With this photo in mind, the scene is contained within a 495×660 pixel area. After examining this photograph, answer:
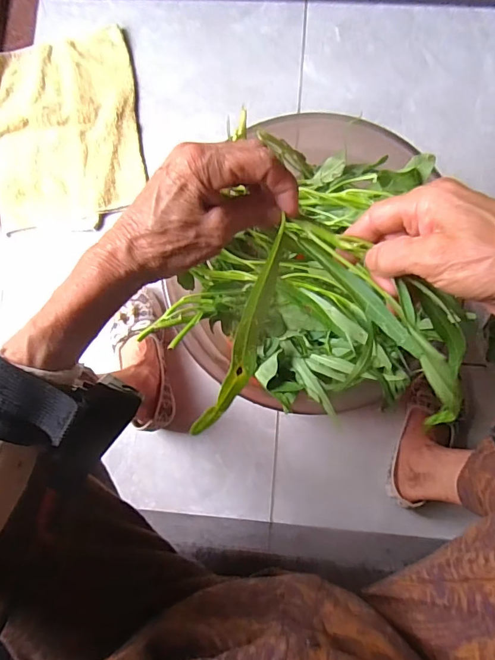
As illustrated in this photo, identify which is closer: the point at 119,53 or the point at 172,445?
the point at 172,445

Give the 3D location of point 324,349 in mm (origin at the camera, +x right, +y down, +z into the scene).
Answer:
(87, 22, 503)

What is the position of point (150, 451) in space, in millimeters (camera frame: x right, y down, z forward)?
(-153, 192, 701)

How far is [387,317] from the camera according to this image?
0.853ft

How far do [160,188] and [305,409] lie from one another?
10.75 inches

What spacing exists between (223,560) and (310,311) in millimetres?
302

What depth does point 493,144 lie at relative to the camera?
2.359 ft

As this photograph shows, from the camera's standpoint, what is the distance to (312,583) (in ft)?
1.197

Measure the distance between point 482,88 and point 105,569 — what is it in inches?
33.83

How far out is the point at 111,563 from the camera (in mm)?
358

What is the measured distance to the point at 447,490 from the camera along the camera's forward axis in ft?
1.726

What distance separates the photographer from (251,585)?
1.163 ft

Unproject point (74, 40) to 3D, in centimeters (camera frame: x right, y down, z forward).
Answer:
(-30.2, -50.6, 77.5)

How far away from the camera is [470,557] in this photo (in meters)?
0.349

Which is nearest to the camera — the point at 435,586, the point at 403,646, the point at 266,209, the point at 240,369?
the point at 240,369

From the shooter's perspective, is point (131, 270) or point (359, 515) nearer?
point (131, 270)

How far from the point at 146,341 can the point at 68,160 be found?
354 mm

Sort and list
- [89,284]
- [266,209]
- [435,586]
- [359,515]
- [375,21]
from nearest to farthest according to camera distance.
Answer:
[89,284] → [266,209] → [435,586] → [359,515] → [375,21]

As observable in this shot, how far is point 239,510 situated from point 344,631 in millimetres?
361

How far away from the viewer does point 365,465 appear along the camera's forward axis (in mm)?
685

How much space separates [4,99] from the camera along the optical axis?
2.524 feet

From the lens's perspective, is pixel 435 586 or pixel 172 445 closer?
pixel 435 586
